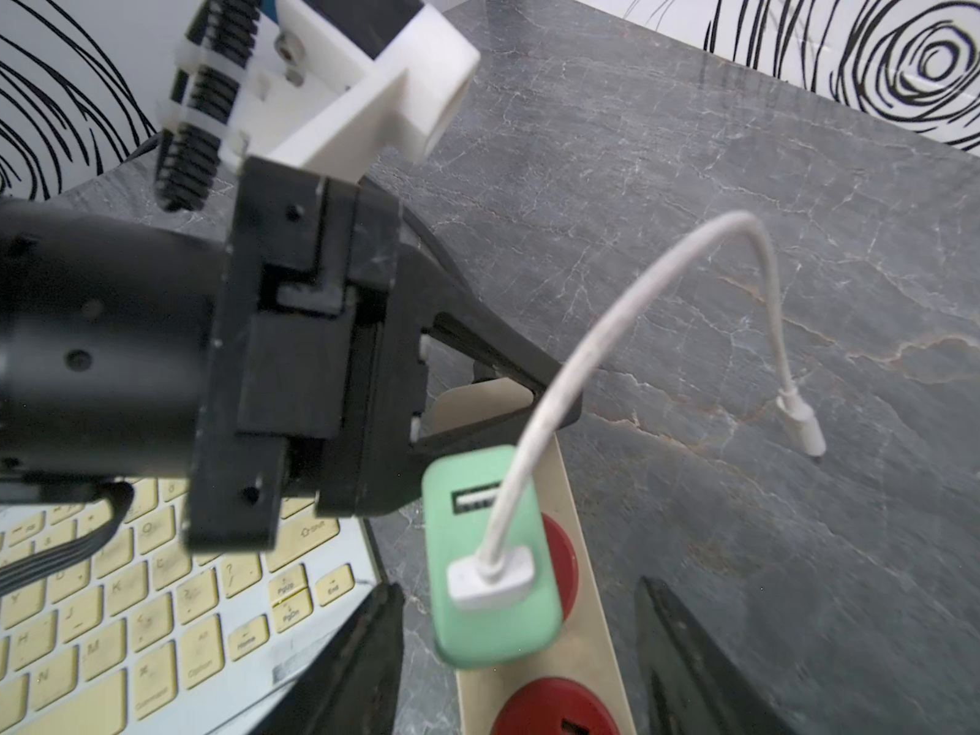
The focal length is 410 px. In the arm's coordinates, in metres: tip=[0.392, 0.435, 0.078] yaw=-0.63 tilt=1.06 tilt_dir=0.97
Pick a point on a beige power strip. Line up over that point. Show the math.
Beige power strip: at (577, 659)
Where the gripper would land: (520, 600)
Gap right in the image: about 0.014 m
Gap up in the image: about -0.009 m
Image right, in the arm's axes = (cos(yaw), sin(yaw)) = (cos(-0.63), sin(-0.63)) = (0.808, -0.589)
Image up, in the arm's axes = (-sin(yaw), cos(yaw)) = (0.589, 0.808)
Move = gap right * image right + gap up * image up = 0.014 * (0.808, -0.589) + (-0.009) * (0.589, 0.808) = (0.006, -0.016) m
Goal = tip + move = (0.392, 0.435) + (0.006, -0.016) = (0.398, 0.419) m
Distance to move = sqrt(0.006^2 + (-0.016)^2) = 0.017 m
Lined up before the move (within 0.02 m)? 0.017 < 0.02, so yes
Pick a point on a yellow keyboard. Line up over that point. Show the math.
Yellow keyboard: at (157, 639)
Where the gripper would land: (520, 600)
Gap right in the image: about -0.140 m
Gap up in the image: about -0.005 m
Image right, in the arm's axes = (cos(yaw), sin(yaw)) = (cos(-0.63), sin(-0.63)) = (0.808, -0.589)
Image up, in the arm's axes = (-sin(yaw), cos(yaw)) = (0.589, 0.808)
Move = gap right * image right + gap up * image up = -0.140 * (0.808, -0.589) + (-0.005) * (0.589, 0.808) = (-0.116, 0.078) m
Goal = tip + move = (0.392, 0.435) + (-0.116, 0.078) = (0.276, 0.513) m
Distance to move = sqrt((-0.116)^2 + 0.078^2) = 0.140 m
Lined up before the move (within 0.02 m)? 0.140 >= 0.02, so no
